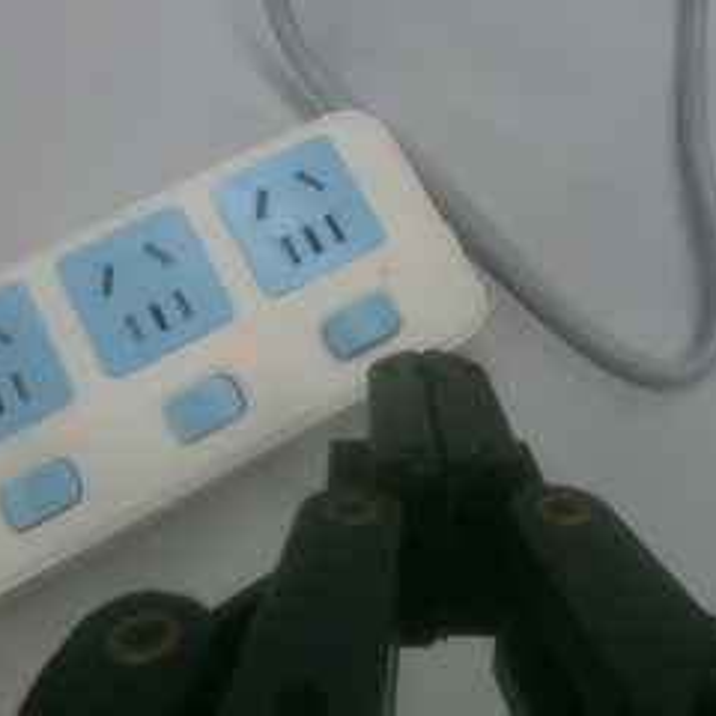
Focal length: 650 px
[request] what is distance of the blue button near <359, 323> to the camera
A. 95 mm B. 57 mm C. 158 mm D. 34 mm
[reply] C
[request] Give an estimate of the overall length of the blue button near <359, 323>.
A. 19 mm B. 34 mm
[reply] A
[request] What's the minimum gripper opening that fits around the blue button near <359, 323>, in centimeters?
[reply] 1.2 cm.
